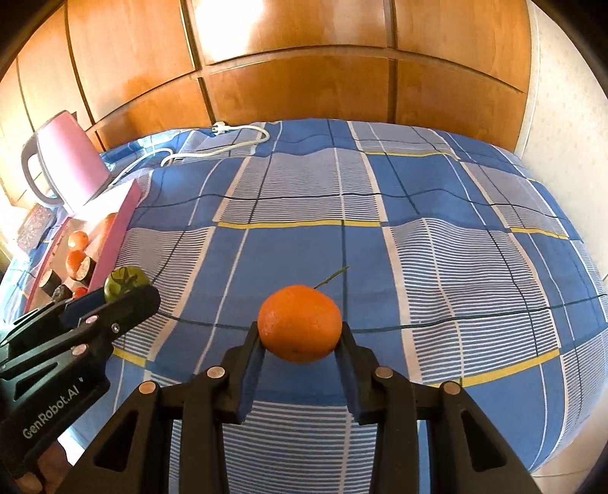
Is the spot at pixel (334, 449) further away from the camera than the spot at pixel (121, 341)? No
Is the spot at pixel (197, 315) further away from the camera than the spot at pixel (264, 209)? No
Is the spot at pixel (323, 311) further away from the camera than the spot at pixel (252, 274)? No
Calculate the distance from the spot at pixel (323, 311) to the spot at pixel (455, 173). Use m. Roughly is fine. Approx. 0.30 m
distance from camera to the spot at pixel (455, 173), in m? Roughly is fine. Approx. 0.26 m
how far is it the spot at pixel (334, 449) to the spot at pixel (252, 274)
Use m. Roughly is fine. Approx. 0.14 m
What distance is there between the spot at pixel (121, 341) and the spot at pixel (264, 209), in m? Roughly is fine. Approx. 0.19 m
